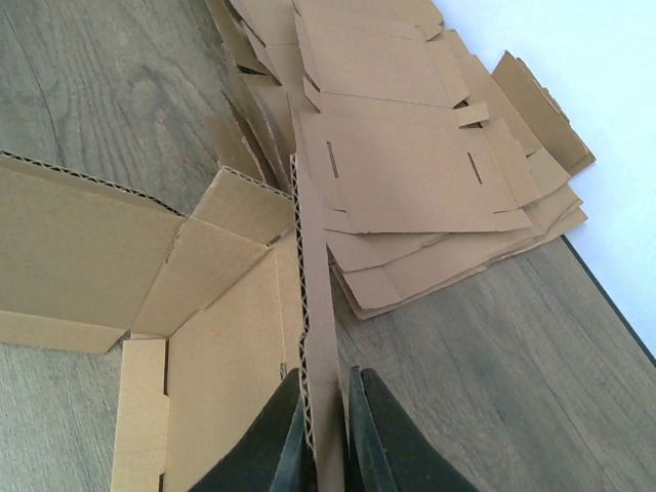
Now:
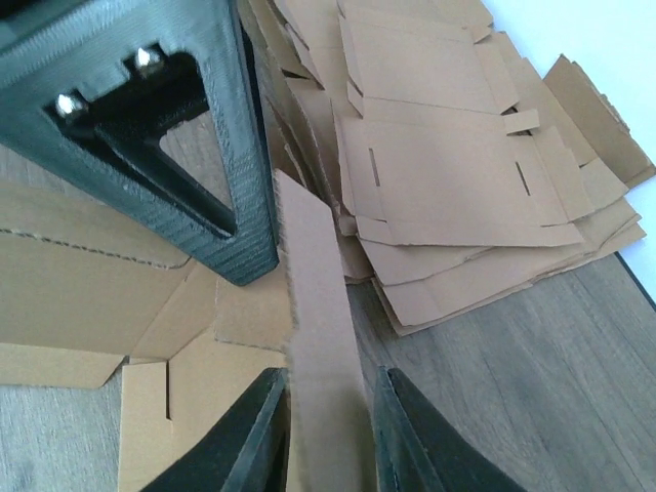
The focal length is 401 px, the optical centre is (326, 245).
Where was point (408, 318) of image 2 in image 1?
[368, 302]
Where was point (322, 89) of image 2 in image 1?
[279, 85]
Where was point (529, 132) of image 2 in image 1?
[479, 125]
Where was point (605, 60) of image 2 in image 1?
[545, 57]
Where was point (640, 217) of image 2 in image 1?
[581, 202]
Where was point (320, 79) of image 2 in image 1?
[277, 75]
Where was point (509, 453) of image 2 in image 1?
[468, 426]
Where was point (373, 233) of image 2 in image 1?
[332, 222]
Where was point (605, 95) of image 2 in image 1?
[546, 89]
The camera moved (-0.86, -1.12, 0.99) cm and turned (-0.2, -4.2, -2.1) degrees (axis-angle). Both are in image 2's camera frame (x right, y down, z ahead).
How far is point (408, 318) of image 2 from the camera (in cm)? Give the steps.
Match in image 1: (368, 302)
Lens distortion: small
Corrected for the turn = (368, 302) rotated by (0.2, 4.2, 2.1) degrees = (396, 303)
Shift in y = 303 - 318 = -15 px
Pixels from centre = 303 - 245 = 58 px
Depth = (focal length * move down - pixels from centre * move ahead) / shift = (401 * (-1.12) - 58 * 0.99) / (-15) = (-449.12 - 57.42) / (-15) = -506.54 / (-15) = 33.8 cm
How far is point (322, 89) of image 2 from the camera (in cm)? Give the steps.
Match in image 1: (279, 85)
Lens distortion: small
Corrected for the turn = (279, 85) rotated by (0.2, 4.2, 2.1) degrees = (314, 83)
Shift in x = 314 - 322 = -8 px, too small to triangulate
Estimated depth ~ 44.9 cm
